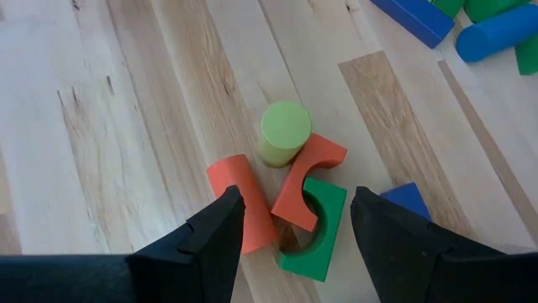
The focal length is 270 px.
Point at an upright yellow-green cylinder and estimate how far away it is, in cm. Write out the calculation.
Position in the image: (282, 130)
Edges: (260, 134), (310, 134)
Span in the image = 310 - 260 = 50 px
True span ≈ 2.9 cm
Distance = focal length * true span / span in the image = 270 * 2.9 / 50 = 15.7 cm
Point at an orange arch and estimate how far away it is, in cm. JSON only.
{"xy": [313, 168], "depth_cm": 19.1}
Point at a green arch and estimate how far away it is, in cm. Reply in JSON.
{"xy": [324, 231], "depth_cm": 17.6}
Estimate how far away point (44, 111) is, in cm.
20.0
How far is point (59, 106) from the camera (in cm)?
20.2
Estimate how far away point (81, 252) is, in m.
0.182
